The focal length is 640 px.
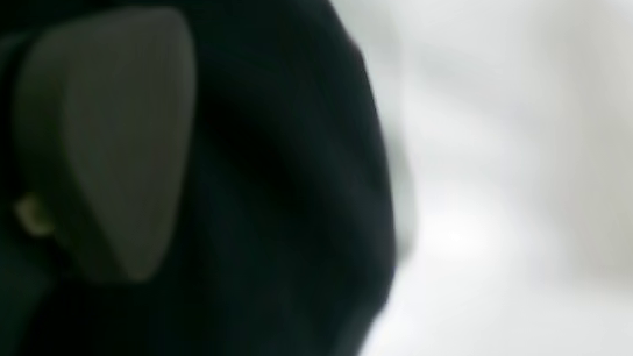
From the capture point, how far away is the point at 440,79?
0.16 metres

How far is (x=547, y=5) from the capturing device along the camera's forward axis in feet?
0.48

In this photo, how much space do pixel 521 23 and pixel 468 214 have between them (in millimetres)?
50

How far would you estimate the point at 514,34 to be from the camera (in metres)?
0.15

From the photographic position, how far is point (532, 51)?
0.490ft

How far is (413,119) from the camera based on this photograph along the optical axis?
15.9 centimetres

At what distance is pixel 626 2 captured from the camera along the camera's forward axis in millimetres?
140

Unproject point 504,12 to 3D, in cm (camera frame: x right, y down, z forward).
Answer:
(4.6, -4.1, 14.9)

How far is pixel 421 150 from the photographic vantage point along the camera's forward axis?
16.0cm

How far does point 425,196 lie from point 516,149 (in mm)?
26

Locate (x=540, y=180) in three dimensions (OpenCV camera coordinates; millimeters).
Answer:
(56, 1, 155)

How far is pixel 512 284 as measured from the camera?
0.532 ft

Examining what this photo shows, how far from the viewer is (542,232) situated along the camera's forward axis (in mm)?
158

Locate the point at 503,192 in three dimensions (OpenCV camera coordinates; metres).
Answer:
(0.047, 0.004, 0.158)
